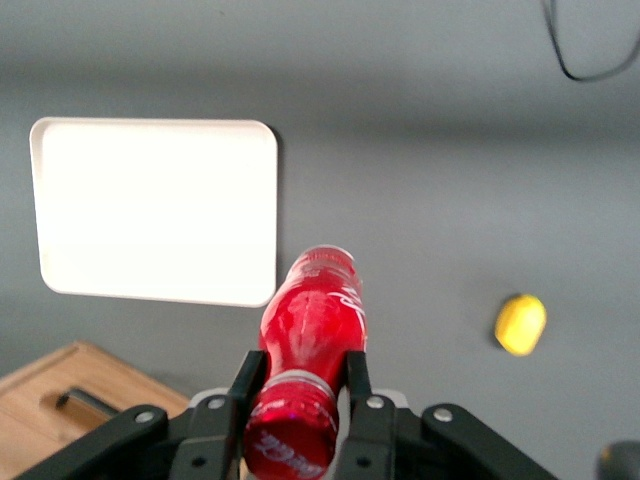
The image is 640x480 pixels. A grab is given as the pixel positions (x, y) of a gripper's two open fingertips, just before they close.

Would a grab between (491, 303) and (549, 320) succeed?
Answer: Yes

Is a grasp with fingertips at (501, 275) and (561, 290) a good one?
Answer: No

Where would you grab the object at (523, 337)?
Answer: [[486, 335], [546, 309]]

